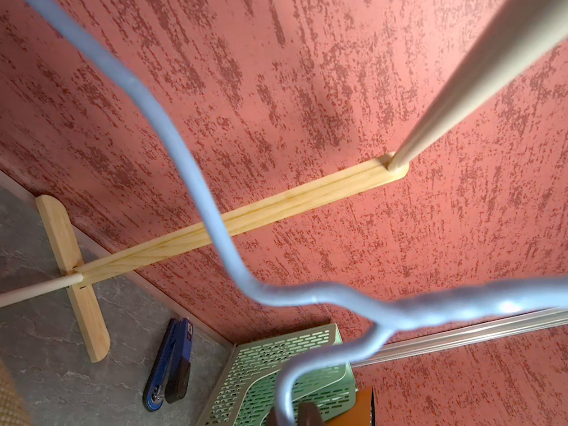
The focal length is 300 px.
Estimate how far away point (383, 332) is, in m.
0.08
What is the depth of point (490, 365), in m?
0.80
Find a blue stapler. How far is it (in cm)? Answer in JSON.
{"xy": [169, 366], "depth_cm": 54.3}
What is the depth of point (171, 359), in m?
0.54
